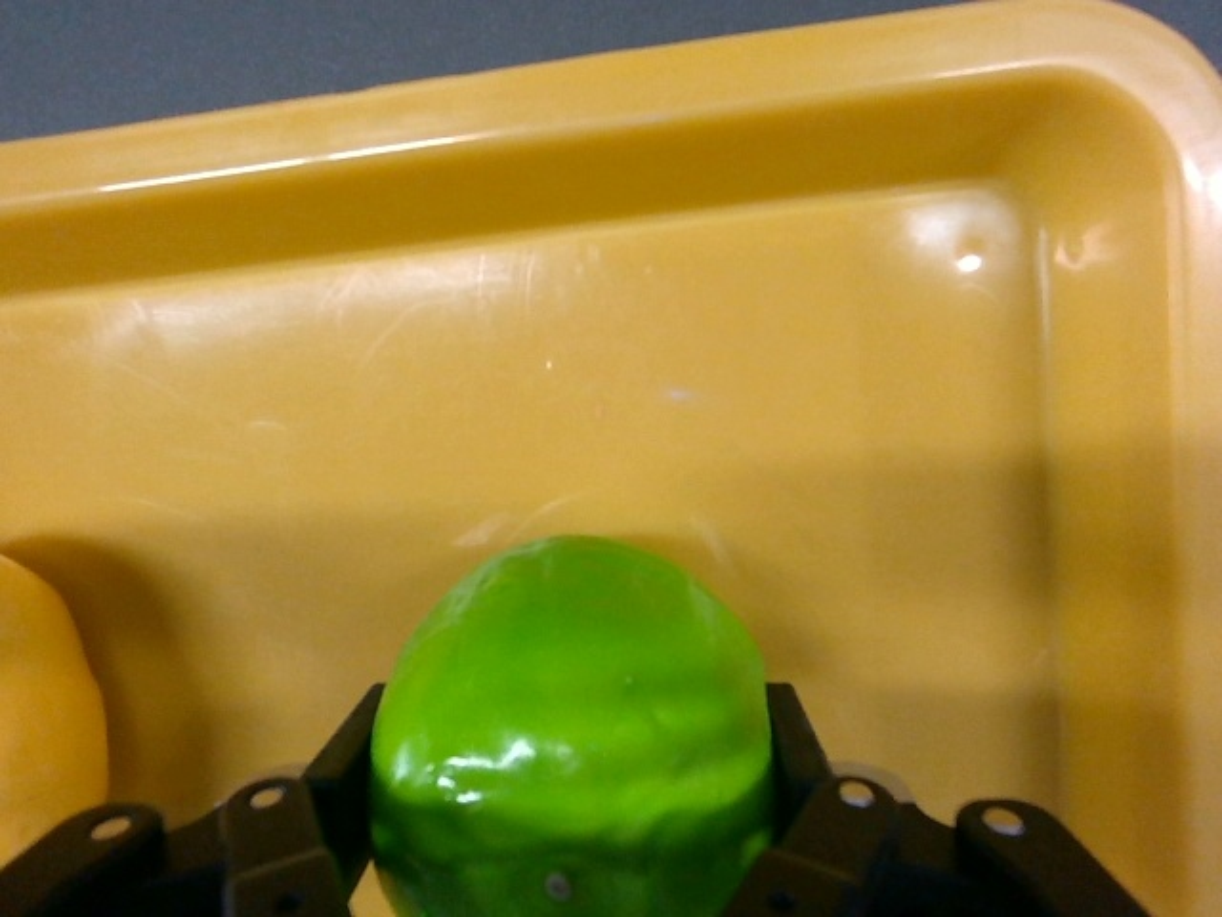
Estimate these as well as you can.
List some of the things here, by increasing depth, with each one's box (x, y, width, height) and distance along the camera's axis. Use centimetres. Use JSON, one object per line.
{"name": "yellow plastic lemon", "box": [0, 556, 107, 308], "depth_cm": 15.7}
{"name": "yellow tray", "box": [0, 2, 1222, 913], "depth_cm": 16.3}

